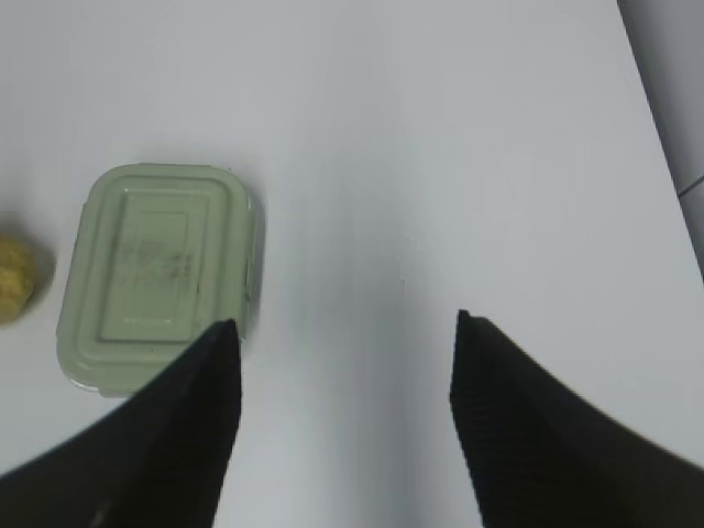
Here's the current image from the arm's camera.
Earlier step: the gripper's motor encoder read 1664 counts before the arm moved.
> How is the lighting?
Soft and fairly even, with faint shadows.
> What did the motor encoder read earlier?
The motor encoder read 1664 counts.
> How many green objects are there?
There is one green object.
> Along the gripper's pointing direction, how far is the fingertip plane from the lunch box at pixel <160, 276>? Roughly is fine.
Approx. 18 cm.
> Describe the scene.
A pale green, rounded rectangular object lies on a plain light grey surface, with a yellowish item partly cut off at the left edge. Two dark gripper fingers reach in from the bottom corners. The rest of the surface is mostly empty.
